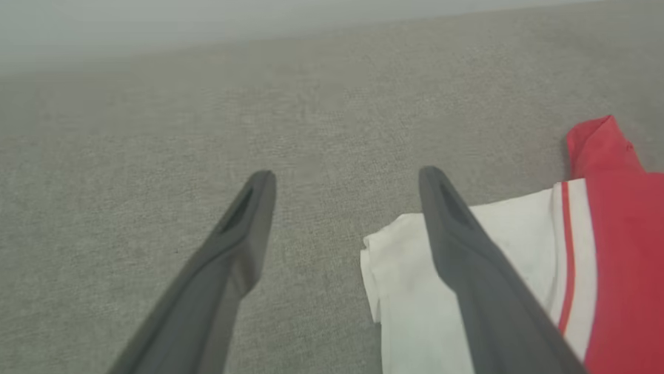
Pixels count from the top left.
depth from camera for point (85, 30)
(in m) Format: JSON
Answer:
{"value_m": 0.472}
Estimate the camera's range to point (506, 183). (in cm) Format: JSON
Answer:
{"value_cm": 24.1}
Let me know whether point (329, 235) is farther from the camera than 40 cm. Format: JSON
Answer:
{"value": false}
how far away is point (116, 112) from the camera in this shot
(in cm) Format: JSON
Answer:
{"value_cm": 29.9}
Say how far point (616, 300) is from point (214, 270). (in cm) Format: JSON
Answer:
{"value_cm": 18.9}
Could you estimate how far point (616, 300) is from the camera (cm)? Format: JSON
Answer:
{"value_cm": 16.5}
